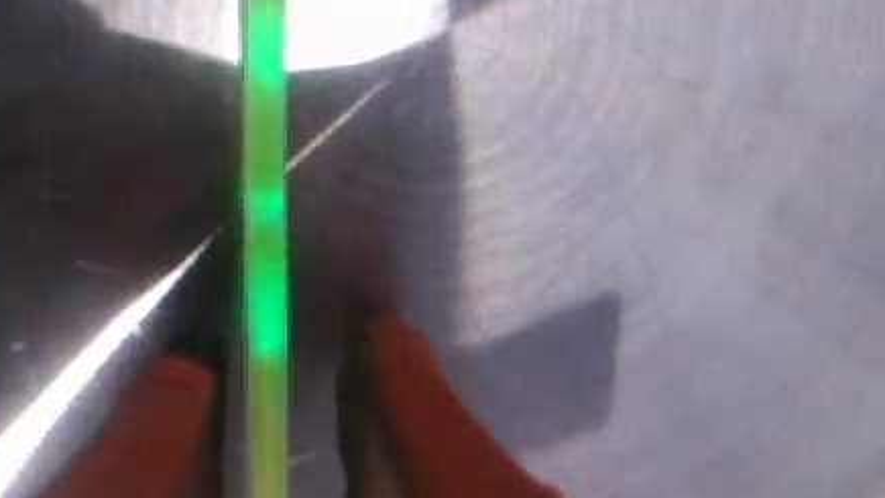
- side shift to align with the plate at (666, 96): right: 0.04 m
